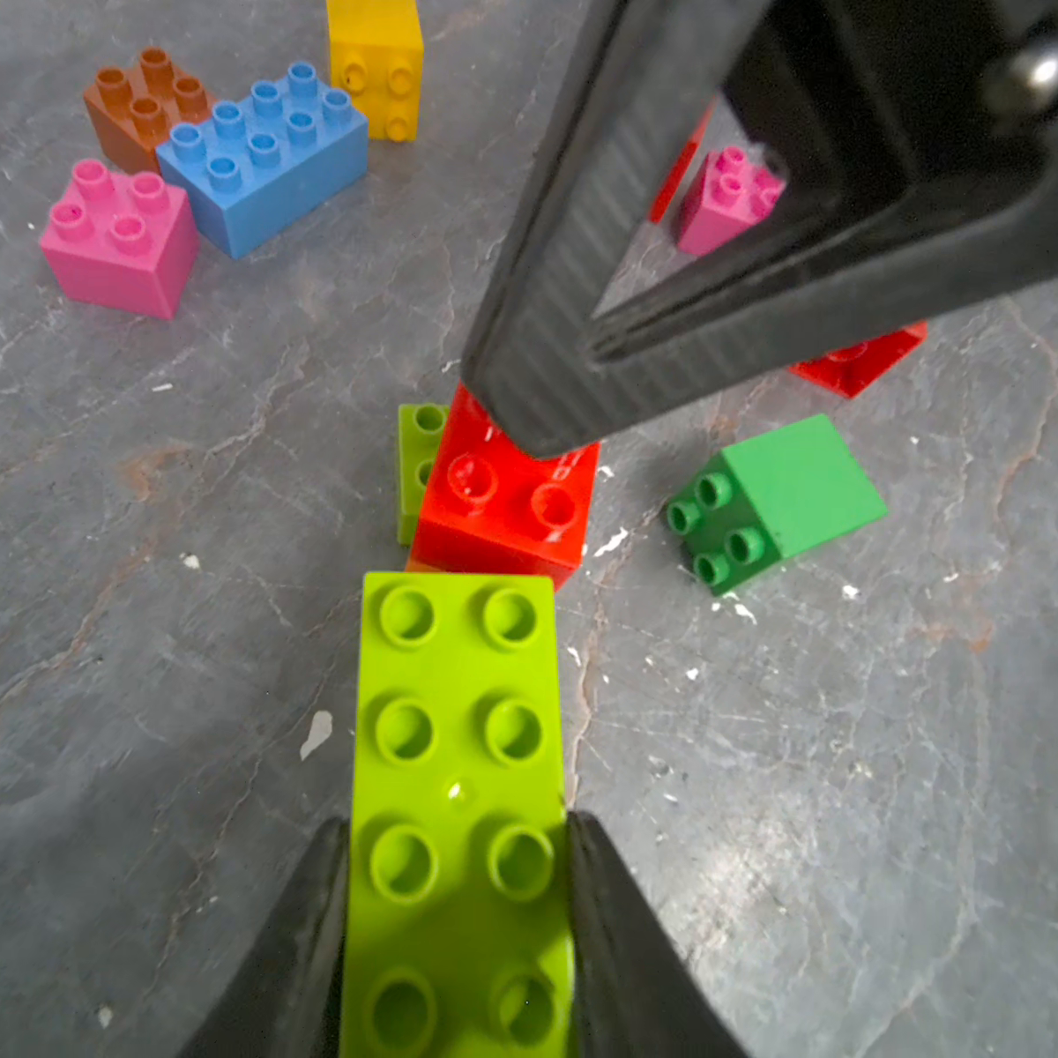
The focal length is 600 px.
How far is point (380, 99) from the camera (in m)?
0.215
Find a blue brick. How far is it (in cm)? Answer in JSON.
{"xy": [276, 152], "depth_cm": 18.7}
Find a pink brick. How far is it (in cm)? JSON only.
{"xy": [117, 240], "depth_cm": 16.4}
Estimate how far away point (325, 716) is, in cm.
14.9
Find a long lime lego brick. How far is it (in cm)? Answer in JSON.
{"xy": [422, 420], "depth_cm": 16.2}
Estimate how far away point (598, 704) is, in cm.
16.1
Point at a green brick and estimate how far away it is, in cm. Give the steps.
Pixel: (458, 938)
Edge pixels: (352, 814), (563, 821)
Apparent size = √((563 - 352)² + (821 - 814)²) = 211 px
Actual size ≈ 3.1 cm
Distance = focal length · actual size / apparent size = 600 · 3.1 / 211 = 8.8 cm
